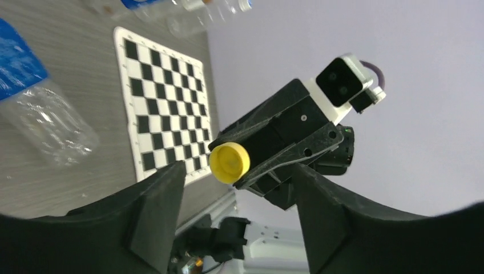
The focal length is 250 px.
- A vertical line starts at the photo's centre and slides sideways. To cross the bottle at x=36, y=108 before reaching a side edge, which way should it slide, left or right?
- left
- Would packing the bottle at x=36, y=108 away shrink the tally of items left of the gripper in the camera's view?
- yes
